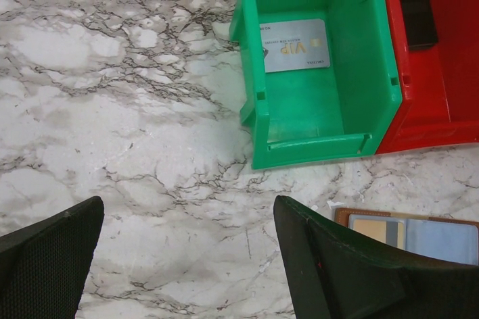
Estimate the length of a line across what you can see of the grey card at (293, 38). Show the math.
Real span ≈ 5.3 cm
Opposite edges: (292, 21), (297, 68)
Apparent span = √((297 − 292)² + (68 − 21)²) = 47 px
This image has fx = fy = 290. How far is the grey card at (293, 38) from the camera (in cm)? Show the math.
Distance from the camera = focal length × real span / apparent span = 290 × 5.3 / 47 = 32.7 cm
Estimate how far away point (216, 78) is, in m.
0.313
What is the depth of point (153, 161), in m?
0.304
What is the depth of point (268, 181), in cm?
30.6
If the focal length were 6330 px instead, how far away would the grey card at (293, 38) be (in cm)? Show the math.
Distance from the camera = focal length × real span / apparent span = 6330 × 5.3 / 47 = 713.8 cm
